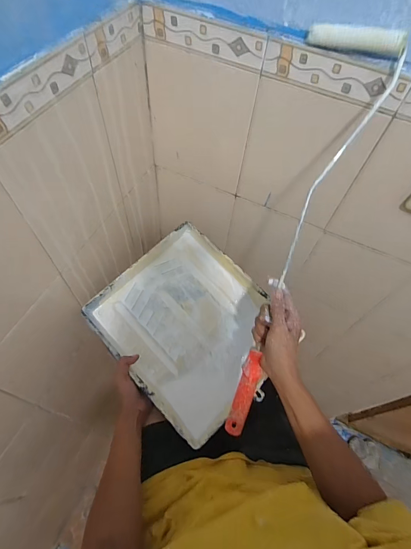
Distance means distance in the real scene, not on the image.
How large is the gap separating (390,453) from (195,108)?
73.24 inches

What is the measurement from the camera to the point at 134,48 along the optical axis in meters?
0.499

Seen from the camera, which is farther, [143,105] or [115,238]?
[115,238]

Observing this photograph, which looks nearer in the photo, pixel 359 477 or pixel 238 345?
pixel 359 477

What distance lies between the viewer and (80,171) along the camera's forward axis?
1.622 feet

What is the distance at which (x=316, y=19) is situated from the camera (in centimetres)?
40.8

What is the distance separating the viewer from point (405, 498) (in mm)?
1582

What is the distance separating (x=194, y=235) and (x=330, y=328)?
63.7cm

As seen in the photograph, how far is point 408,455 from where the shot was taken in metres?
1.590

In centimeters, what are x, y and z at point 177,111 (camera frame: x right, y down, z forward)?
(-5.4, -31.8, 62.0)

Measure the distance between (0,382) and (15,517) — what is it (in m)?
0.519

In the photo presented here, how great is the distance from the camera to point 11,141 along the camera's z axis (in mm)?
368

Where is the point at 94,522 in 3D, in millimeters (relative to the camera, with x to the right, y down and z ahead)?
(-150, 333, 426)

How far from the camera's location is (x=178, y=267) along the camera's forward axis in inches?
26.88

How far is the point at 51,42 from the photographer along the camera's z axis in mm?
368

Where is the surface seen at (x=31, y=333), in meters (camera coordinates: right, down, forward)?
(-0.300, 0.102, 0.546)

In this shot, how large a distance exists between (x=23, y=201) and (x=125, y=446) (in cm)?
39.8

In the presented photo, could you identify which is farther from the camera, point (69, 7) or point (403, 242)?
point (403, 242)

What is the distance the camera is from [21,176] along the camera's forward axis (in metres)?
0.399

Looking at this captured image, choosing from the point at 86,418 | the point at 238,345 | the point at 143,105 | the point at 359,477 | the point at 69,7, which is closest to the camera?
the point at 69,7

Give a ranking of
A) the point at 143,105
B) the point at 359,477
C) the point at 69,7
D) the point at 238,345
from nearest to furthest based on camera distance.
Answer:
the point at 69,7 → the point at 359,477 → the point at 143,105 → the point at 238,345

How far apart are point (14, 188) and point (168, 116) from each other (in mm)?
347

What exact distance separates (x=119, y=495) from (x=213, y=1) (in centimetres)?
71.1
